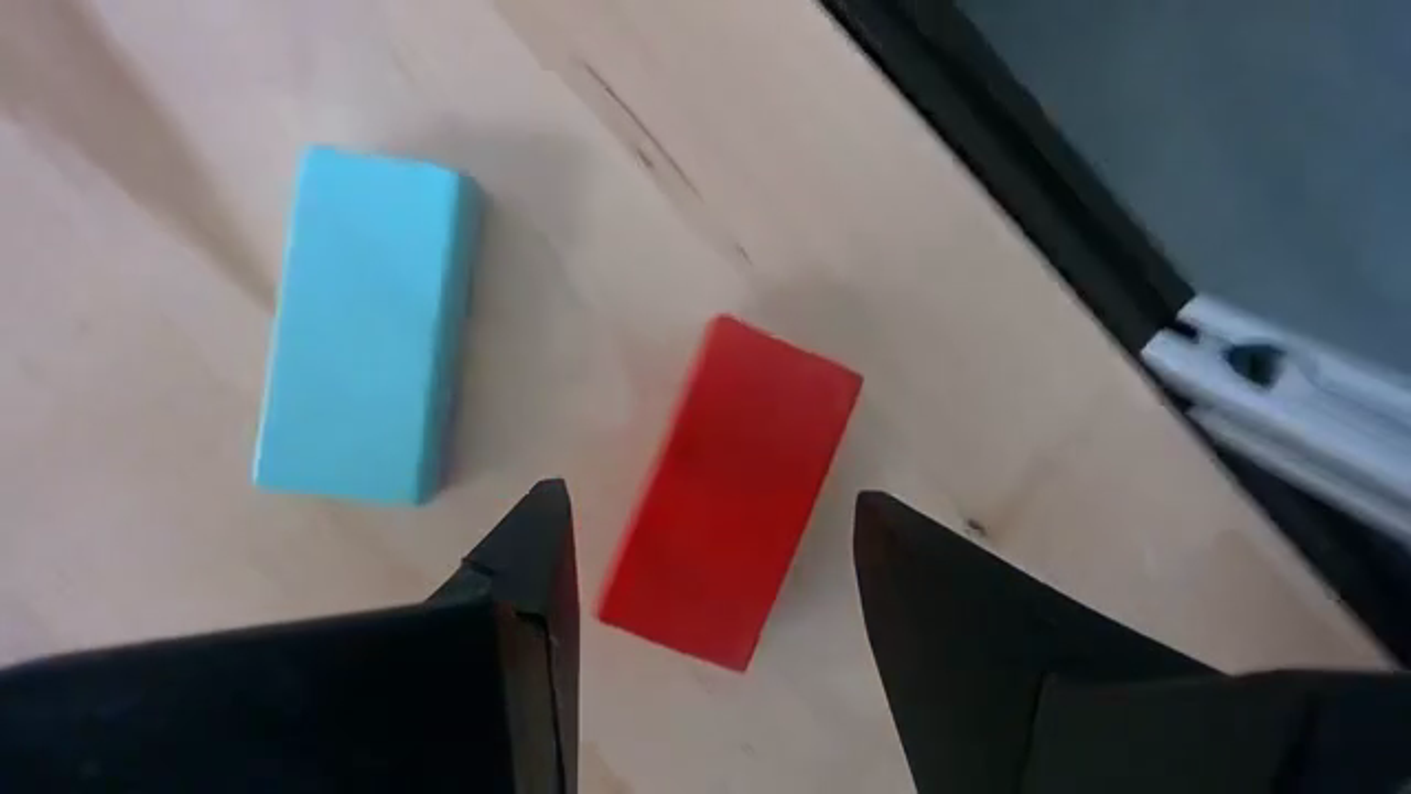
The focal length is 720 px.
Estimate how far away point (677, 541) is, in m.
0.128
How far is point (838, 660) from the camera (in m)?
0.149
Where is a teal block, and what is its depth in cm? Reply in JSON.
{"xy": [384, 223], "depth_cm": 12.7}
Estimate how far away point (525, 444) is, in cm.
14.2
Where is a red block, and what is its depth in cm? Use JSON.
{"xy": [772, 395], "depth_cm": 12.9}
